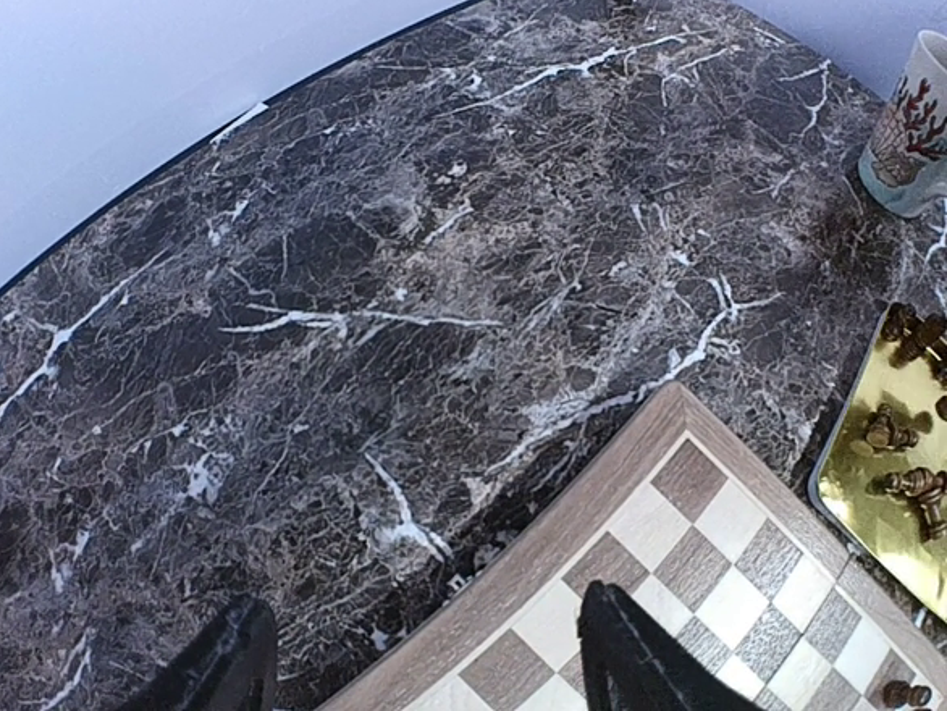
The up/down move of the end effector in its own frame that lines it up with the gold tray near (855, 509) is 0.108 m down.
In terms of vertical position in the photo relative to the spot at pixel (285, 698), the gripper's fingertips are further up.
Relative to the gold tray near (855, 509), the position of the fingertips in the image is lower.
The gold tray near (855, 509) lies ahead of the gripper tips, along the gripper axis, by 0.114 m.
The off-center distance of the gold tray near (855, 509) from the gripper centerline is 0.252 m to the right.
